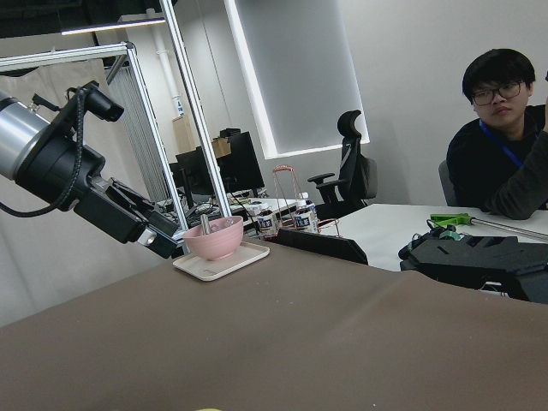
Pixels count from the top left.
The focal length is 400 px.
> Looking from the camera, how much further away is the spot at pixel 208,281 than the spot at pixel 18,372, in cm? Format: JSON
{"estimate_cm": 24.5}
> Looking from the camera, how much further away is the spot at pixel 120,137 than the spot at pixel 177,351, in cm? Format: JSON
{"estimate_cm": 116.0}
> Looking from the camera, how much further away is the spot at pixel 415,54 than the spot at pixel 535,339, in cm? Format: JSON
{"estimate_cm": 226.0}
> Quick check: how far is the spot at pixel 177,351 from the spot at pixel 535,339, in cm? Format: JSON
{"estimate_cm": 56.5}
> What depth would a depth sensor at the camera report for the spot at pixel 414,96, in cm? Format: JSON
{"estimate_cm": 287.3}
> Distance, the spot at pixel 208,281 to the spot at pixel 120,137, in cm? Format: JSON
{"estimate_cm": 112.9}
